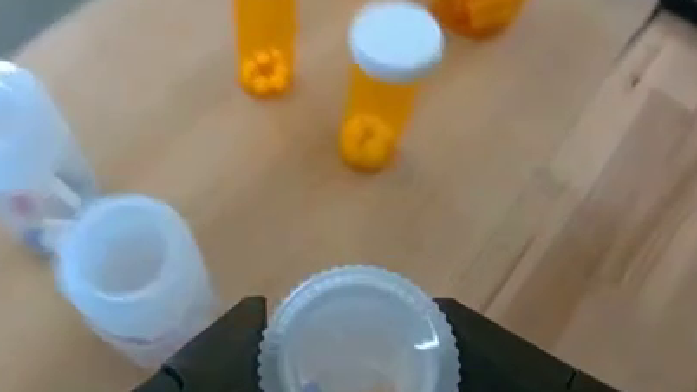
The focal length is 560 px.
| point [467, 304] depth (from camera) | 0.353 meters |
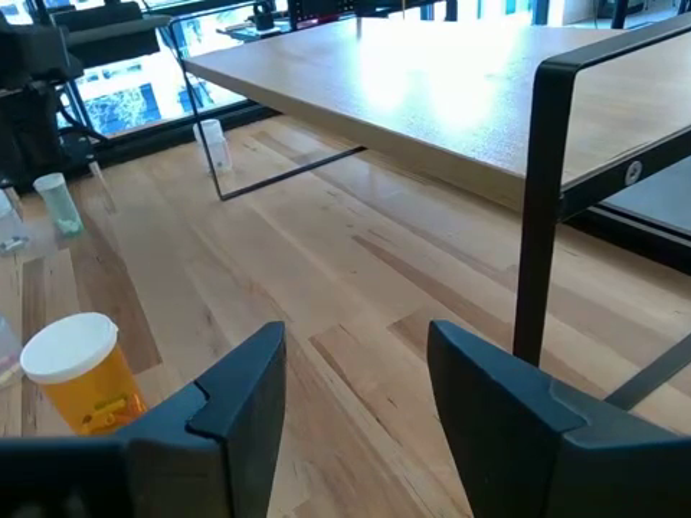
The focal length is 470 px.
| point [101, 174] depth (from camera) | 0.621 meters |
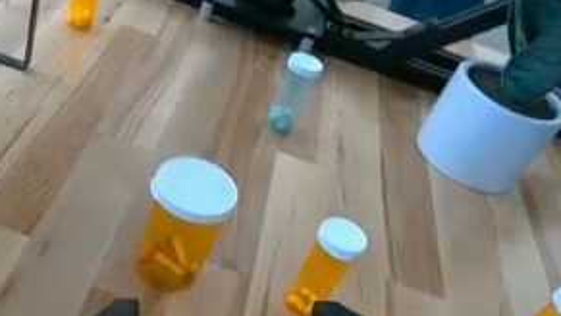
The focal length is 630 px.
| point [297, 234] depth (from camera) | 0.433 meters |
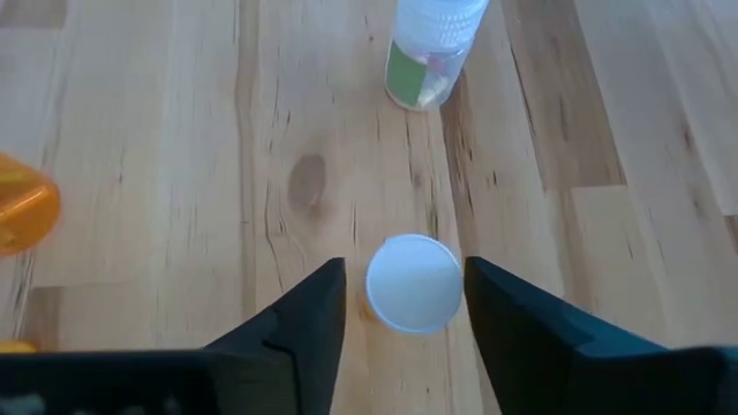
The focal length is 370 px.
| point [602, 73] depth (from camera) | 0.200 meters |
